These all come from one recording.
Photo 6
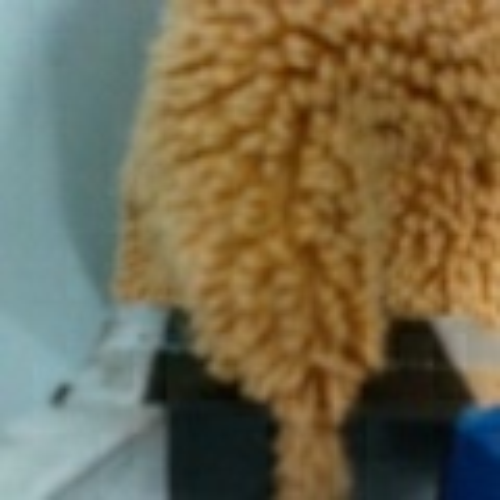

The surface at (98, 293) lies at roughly 9.8 centimeters from the camera.
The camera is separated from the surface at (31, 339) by 9.8 centimeters.
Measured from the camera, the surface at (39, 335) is 9.8 centimeters away.
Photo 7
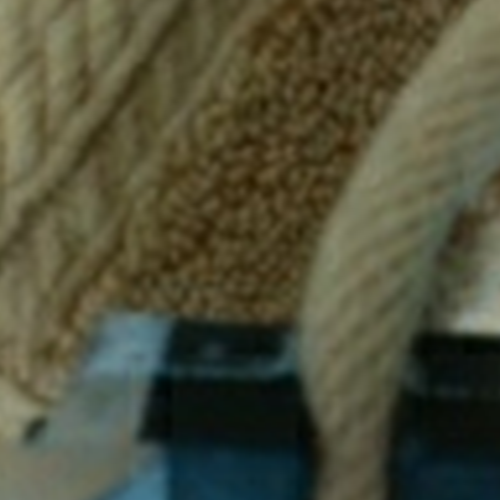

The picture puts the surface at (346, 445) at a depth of 7.0 centimeters.
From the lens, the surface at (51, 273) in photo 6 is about 9.4 centimeters away.
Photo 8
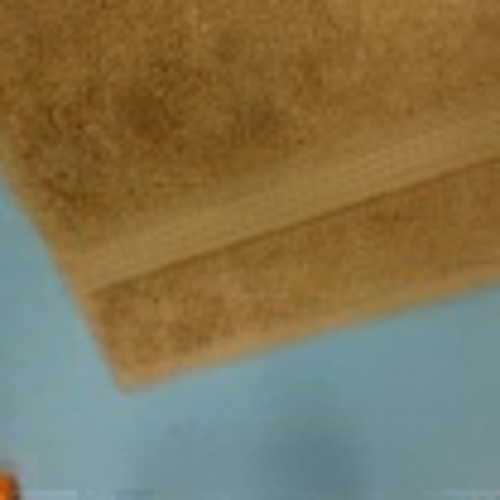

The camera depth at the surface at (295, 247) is 32.6 centimeters.
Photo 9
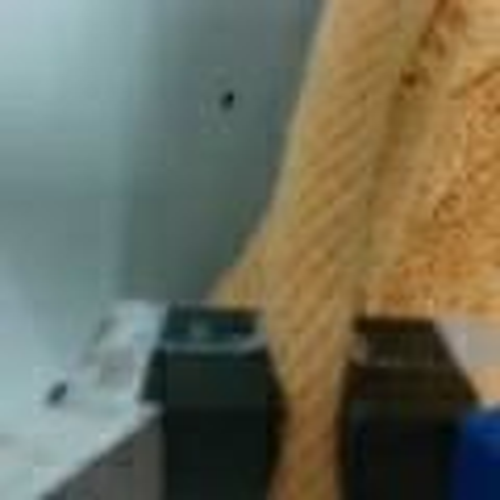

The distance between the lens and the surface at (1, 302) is 13.6 centimeters.
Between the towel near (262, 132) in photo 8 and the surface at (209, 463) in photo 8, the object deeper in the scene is the surface at (209, 463) in photo 8.
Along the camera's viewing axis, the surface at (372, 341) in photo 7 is 7.8 centimeters out.
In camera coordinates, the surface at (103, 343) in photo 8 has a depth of 35.2 centimeters.
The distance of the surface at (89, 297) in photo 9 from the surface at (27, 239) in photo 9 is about 1.7 centimeters.
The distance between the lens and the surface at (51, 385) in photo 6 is 10.1 centimeters.
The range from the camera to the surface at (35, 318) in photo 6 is 9.6 centimeters.
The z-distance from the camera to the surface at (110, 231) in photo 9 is 13.3 centimeters.
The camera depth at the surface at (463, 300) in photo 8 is 33.6 centimeters.
